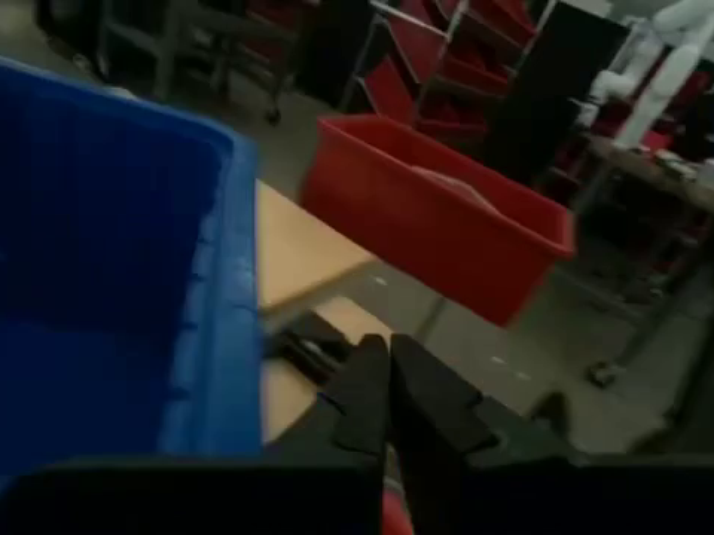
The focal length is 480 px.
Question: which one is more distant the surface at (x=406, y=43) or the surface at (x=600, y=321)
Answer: surface at (x=600, y=321)

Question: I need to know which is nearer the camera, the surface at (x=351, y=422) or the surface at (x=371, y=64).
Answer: surface at (x=351, y=422)

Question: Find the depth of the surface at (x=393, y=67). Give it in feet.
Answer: 8.1

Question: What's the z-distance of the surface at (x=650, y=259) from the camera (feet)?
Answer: 9.3

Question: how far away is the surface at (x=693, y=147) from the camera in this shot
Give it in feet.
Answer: 9.8

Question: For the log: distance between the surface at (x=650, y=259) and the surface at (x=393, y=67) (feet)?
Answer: 6.1

